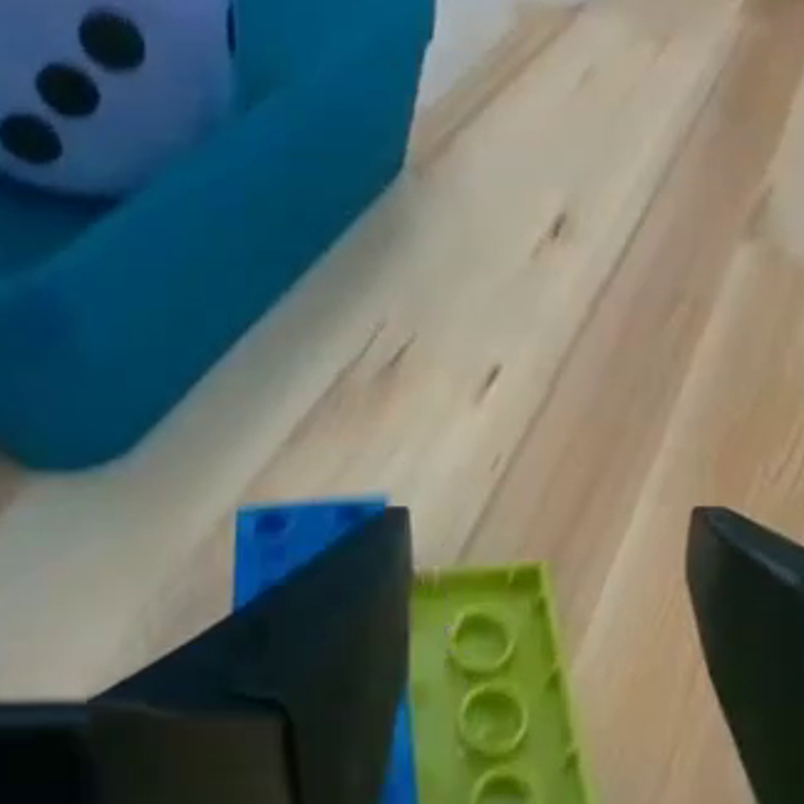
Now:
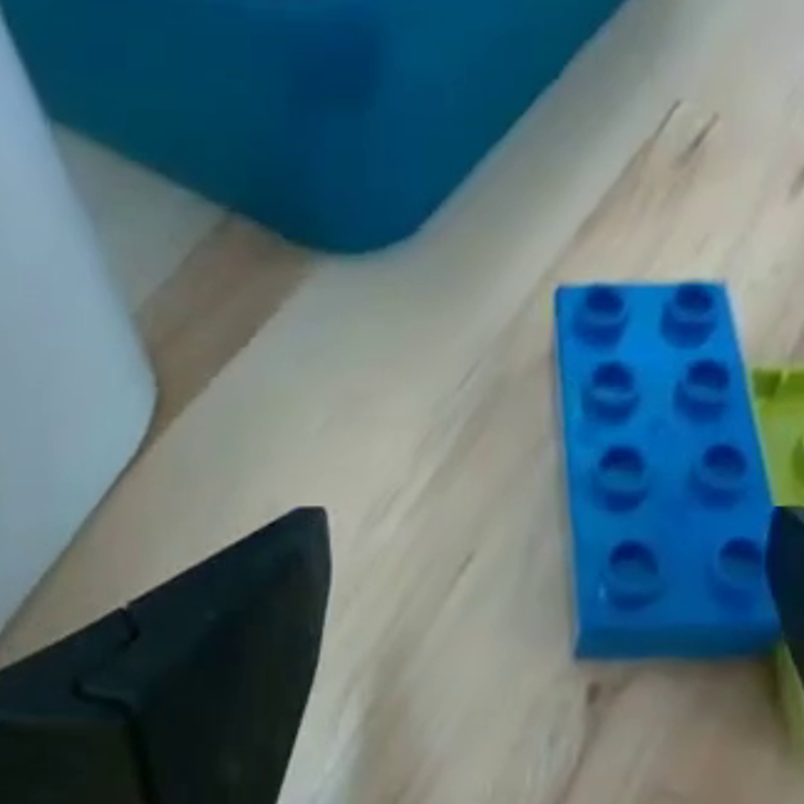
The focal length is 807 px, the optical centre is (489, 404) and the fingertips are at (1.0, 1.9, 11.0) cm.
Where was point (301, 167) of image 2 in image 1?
[4, 402]
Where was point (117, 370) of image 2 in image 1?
out of view
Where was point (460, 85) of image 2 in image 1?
[159, 327]
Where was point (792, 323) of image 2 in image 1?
[466, 520]
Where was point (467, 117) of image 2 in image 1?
[174, 349]
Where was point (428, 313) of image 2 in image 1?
[135, 526]
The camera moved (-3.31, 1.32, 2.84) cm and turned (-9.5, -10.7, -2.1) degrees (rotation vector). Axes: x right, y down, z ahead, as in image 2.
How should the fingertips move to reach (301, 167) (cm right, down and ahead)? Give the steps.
In image 1: (4, 402)
Lens distortion: small
Without the rotation = (4, 402) rotated by (9.5, 10.7, 2.1) degrees = (188, 259)
Shift in x = 188 - 301 = -113 px
Pixels from centre = 188 - 489 = -301 px
Depth = (focal length * move right - pixels from centre * move ahead) / shift = (807 * (-3.31) - (-301) * 2.84) / (-113) = (-2671.17 - (-854.84)) / (-113) = -1816.33 / (-113) = 16.1 cm
Right of the camera = (x - centre x) * depth / focal length = (301 - 489) * 16.1 / 807 = -3.8 cm
Down from the camera = (y - centre y) * depth / focal length = (167 - 404) * 16.1 / 807 = -4.7 cm
Offset = (right, down, depth) - fingertips = (-3.8, -4.7, 16.1) - (1.0, 1.9, 11.0) = (-4.8, -6.6, 5.1) cm
Would the fingertips close on that exact spot? no
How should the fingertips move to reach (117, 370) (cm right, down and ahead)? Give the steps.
In image 1: out of view, so can't triangulate
Depth by eye: about 14.3 cm
Right of the camera = (x - centre x) * depth / focal length = (117 - 489) * 14.3 / 807 = -6.6 cm
Down from the camera = (y - centre y) * depth / focal length = (370 - 404) * 14.3 / 807 = -0.6 cm
Offset = (right, down, depth) - fingertips = (-6.6, -0.6, 14.3) - (1.0, 1.9, 11.0) = (-7.6, -2.5, 3.3) cm
Would the fingertips close on that exact spot? no
